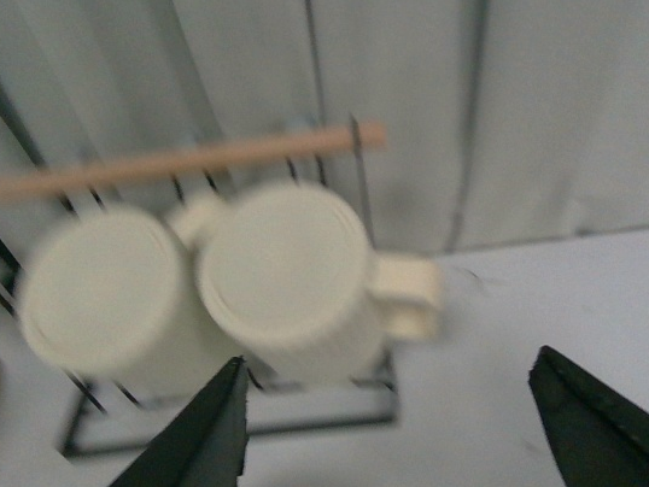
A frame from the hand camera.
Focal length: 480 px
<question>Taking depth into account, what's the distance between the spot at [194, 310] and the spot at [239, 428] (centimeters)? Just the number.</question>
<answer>11.6</answer>
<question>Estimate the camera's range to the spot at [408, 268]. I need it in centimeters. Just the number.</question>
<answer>20.1</answer>
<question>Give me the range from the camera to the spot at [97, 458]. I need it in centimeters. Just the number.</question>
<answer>32.3</answer>
